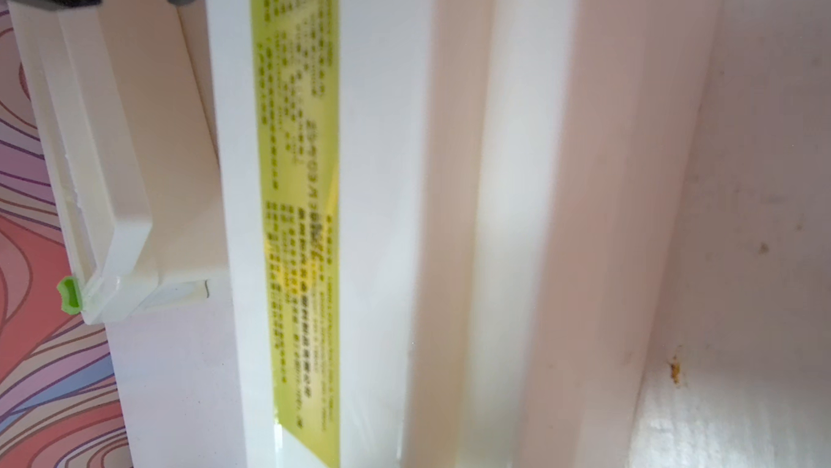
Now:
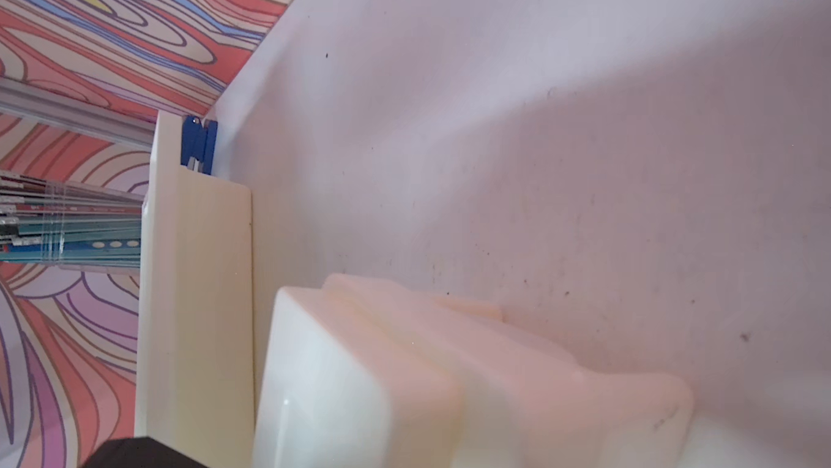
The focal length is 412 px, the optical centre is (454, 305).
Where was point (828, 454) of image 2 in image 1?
out of view
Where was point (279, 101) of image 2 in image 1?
out of view
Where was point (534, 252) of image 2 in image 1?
out of view
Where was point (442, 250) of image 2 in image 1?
out of view
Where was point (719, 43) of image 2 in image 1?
out of view
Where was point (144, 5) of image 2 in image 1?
out of view
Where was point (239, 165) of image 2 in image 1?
out of view
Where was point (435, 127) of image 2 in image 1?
out of view
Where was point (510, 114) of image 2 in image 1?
out of view
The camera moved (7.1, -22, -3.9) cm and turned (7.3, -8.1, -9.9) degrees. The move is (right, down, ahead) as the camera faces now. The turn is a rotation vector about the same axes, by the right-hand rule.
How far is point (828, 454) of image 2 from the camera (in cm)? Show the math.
Same point in image 1: out of view, so can't triangulate
Depth ~ 10.4 cm
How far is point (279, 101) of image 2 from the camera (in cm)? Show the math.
Same point in image 1: out of view, so can't triangulate
Depth ~ 38.5 cm
